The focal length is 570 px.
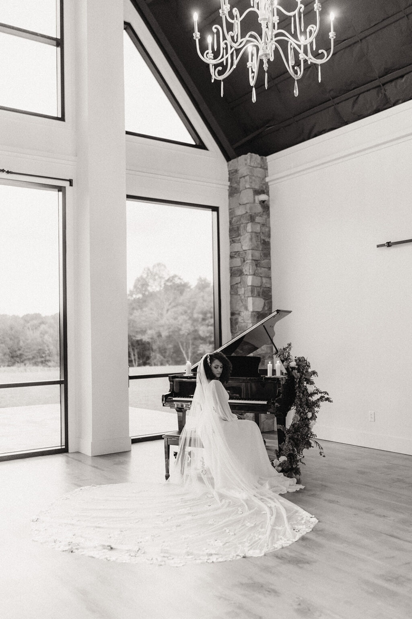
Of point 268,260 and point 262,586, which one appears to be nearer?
point 262,586

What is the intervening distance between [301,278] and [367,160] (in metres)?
1.77

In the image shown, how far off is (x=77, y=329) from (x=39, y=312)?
49 cm

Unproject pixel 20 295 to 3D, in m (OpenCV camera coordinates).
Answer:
(-2.19, -0.16, 6.73)

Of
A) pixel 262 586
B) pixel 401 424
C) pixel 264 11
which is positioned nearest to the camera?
pixel 262 586

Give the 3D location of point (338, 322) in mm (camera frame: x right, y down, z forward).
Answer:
(1693, 167, 7297)

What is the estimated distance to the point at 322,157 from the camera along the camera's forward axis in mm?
7492

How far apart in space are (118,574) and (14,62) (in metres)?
5.98

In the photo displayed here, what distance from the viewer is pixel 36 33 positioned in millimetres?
6938

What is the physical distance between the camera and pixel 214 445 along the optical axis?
4809 millimetres

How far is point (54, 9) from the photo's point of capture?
280 inches

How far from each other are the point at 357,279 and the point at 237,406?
2.46 m

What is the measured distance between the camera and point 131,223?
7.71 meters

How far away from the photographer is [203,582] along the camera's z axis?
3.12 m

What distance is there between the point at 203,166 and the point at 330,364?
3.37 meters

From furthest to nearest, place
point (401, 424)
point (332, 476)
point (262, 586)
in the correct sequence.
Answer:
point (401, 424)
point (332, 476)
point (262, 586)

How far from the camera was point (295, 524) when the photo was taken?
4016 mm

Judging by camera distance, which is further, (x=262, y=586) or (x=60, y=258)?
(x=60, y=258)

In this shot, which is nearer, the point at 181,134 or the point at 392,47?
the point at 392,47

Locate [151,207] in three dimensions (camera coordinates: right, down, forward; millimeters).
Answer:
(-757, -1406, 7879)

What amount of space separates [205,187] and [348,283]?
101 inches

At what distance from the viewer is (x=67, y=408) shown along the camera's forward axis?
271 inches

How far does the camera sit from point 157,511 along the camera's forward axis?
4289 mm
